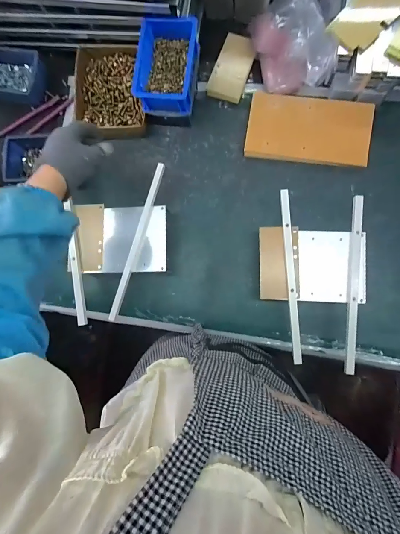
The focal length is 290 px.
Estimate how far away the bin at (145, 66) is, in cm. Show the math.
Endpoints: (172, 18), (159, 117)
Actual size ≈ 17.8 cm
Size in pixels = √((172 - 159)² + (117 - 18)²) = 100 px
Depth = focal length · actual size / size in pixels = 290 · 17.8 / 100 = 51.6 cm
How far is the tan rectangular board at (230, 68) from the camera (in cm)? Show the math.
Endpoints: (242, 35), (221, 100)
Actual size ≈ 13.5 cm
Size in pixels = √((242 - 221)² + (100 - 35)²) = 68 px
Depth = focal length · actual size / size in pixels = 290 · 13.5 / 68 = 57.6 cm
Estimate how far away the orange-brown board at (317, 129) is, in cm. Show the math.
Endpoints: (247, 123), (371, 136)
Actual size ≈ 23.5 cm
Size in pixels = √((371 - 247)² + (136 - 123)²) = 125 px
Depth = focal length · actual size / size in pixels = 290 · 23.5 / 125 = 54.5 cm
